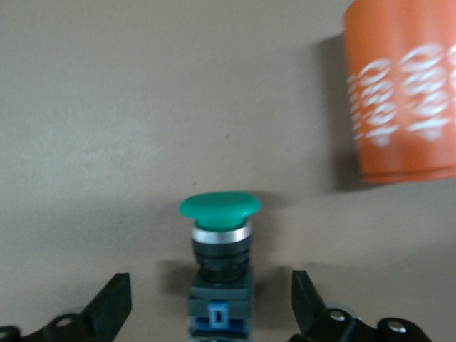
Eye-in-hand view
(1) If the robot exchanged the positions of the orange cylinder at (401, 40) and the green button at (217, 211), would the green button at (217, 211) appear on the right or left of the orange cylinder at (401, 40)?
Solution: Right
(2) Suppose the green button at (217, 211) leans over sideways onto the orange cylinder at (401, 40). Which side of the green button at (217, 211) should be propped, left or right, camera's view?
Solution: Right
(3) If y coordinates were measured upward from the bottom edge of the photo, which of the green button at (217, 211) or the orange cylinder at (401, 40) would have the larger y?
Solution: The orange cylinder
